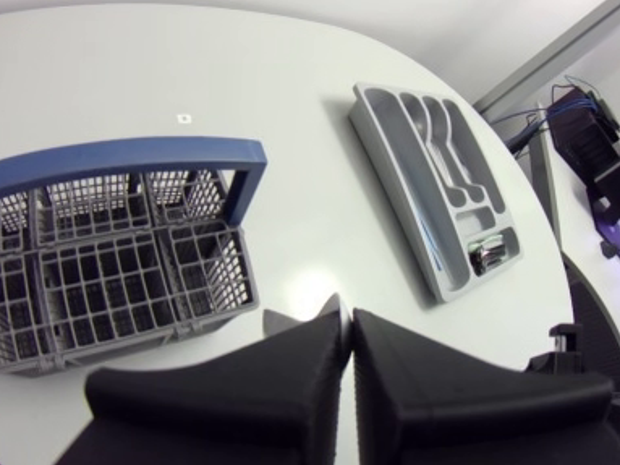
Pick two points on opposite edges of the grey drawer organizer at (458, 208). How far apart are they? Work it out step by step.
Actual span ~ 35.9 cm
Edge pixels: (394, 88), (484, 279)
Span in pixels = sqrt((484 - 394)**2 + (279 - 88)**2) = 211 px
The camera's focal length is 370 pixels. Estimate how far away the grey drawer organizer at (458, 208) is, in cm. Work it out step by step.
Depth = focal length * actual span / span in pixels = 370 * 35.9 / 211 = 63.0 cm
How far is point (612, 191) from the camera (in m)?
1.018
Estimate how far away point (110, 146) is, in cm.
14.3
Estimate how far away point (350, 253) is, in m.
0.474
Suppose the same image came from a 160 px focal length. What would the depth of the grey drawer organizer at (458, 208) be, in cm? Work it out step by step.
Depth = focal length * actual span / span in pixels = 160 * 35.9 / 211 = 27.2 cm
